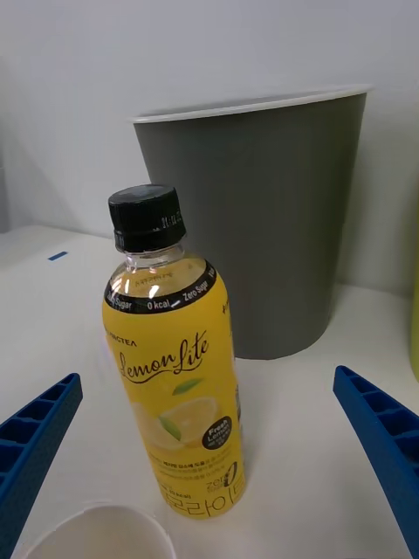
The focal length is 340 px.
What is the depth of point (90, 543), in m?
0.15
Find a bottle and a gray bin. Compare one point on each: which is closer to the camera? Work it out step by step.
Bottle: pixel (168, 327), depth ≈ 14.6 cm
Gray bin: pixel (271, 198), depth ≈ 25.2 cm
Compare the depths: 14.6 < 25.2
Closer to the camera: bottle
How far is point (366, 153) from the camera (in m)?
0.35
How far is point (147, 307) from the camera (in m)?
0.15
